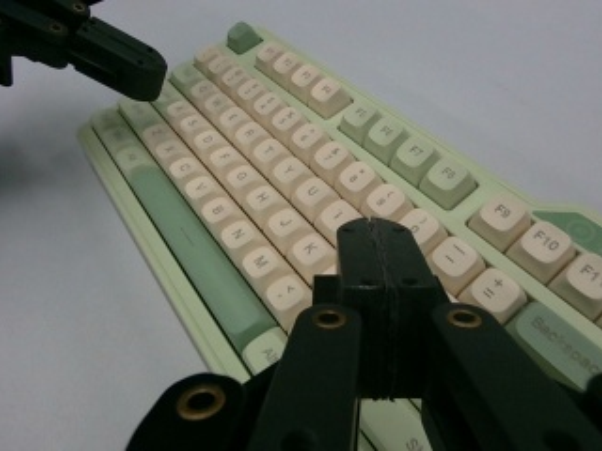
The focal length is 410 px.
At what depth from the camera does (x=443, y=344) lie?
64mm

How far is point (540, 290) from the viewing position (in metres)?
0.140

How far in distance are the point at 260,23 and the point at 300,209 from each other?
0.239 meters

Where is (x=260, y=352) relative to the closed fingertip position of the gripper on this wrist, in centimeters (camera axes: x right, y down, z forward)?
(-3.2, 3.7, 3.8)

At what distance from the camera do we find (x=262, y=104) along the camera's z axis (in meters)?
0.227

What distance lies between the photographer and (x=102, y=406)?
178 mm

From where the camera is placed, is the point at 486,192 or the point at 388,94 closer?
the point at 486,192

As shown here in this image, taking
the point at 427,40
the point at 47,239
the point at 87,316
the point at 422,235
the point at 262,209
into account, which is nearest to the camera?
the point at 422,235

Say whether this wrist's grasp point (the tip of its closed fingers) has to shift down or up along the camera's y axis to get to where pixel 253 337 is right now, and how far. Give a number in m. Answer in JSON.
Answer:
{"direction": "down", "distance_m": 0.033}

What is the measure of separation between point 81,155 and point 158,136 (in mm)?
85

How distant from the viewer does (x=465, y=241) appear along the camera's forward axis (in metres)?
0.157

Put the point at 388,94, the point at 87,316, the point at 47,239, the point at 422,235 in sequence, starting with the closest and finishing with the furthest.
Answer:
the point at 422,235
the point at 87,316
the point at 47,239
the point at 388,94

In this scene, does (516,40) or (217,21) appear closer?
(516,40)

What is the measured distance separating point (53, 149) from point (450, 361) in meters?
0.313

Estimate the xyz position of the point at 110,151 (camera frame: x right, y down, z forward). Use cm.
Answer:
(-10.8, -4.2, 24.1)

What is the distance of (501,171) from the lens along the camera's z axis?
21.0cm

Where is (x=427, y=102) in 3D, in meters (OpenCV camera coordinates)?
(0.081, -0.078, 0.254)

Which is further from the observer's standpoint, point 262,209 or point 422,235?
point 262,209

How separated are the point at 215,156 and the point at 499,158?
0.152 m

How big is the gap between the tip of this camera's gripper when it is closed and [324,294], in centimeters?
2.8

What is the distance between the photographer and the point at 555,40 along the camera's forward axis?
10.52 inches

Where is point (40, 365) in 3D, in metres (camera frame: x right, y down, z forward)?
(-0.119, 0.064, 0.196)

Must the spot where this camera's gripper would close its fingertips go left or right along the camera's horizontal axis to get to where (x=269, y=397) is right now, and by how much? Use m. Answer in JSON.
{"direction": "left", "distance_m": 0.022}

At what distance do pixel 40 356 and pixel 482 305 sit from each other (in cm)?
19.7

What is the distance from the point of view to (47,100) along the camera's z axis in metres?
0.334

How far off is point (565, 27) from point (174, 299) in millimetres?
313

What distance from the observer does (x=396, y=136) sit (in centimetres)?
18.6
